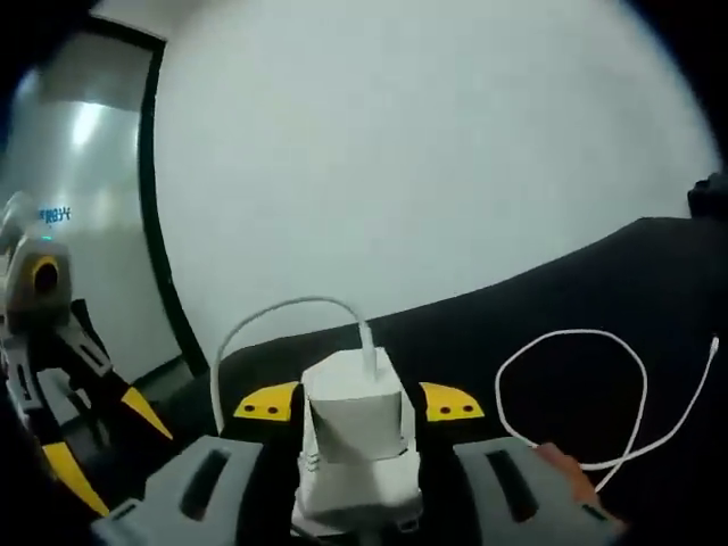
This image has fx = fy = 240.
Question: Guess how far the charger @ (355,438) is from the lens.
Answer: approx. 3.5 inches

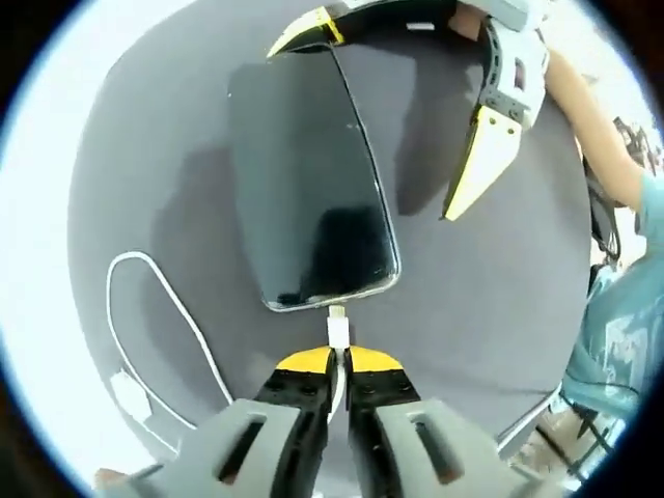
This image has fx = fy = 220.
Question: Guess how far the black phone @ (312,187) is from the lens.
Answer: approx. 4.3 inches

